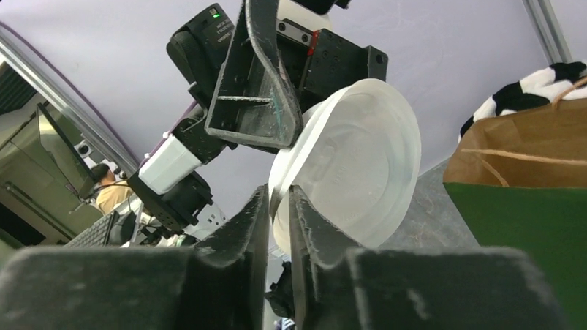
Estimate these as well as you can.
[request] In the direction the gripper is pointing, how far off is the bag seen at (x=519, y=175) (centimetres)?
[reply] roughly 13.9cm
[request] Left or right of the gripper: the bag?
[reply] right
